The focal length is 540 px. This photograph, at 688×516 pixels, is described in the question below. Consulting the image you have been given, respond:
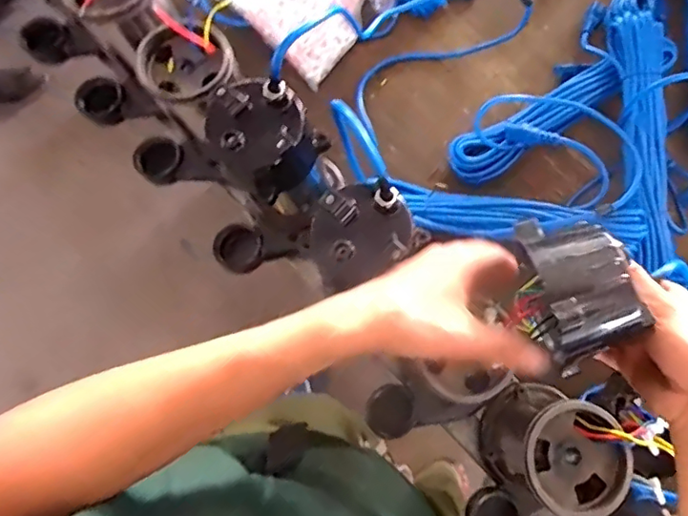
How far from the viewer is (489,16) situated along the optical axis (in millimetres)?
745

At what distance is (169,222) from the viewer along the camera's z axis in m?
1.56

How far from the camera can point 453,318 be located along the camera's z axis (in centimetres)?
37.2

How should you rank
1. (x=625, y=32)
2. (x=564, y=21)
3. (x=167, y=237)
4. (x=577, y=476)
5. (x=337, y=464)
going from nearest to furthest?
(x=577, y=476) → (x=337, y=464) → (x=625, y=32) → (x=564, y=21) → (x=167, y=237)

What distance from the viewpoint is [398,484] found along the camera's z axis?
0.54m

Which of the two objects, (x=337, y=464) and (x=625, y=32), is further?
(x=625, y=32)

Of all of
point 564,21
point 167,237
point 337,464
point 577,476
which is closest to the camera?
point 577,476

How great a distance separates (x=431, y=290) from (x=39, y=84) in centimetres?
168.5

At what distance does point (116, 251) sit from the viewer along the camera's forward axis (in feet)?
5.40

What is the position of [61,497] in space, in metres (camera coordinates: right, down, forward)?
(-0.155, 0.133, 0.367)

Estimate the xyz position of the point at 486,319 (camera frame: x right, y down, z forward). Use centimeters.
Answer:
(11.0, 4.6, 41.0)

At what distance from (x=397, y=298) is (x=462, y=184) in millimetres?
370

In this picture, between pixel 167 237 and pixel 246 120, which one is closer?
pixel 246 120

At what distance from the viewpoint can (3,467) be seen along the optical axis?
0.36 metres

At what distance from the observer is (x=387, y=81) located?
0.75 m

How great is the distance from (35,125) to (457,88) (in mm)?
1408

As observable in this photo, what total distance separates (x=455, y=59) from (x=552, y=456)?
0.53 meters

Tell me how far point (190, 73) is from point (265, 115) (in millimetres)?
147

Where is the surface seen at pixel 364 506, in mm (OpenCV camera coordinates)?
(24, 206, 491)

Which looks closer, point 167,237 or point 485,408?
point 485,408

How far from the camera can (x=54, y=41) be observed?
2.445 ft

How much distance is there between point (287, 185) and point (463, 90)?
33.8cm

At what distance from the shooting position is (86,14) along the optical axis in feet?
1.88
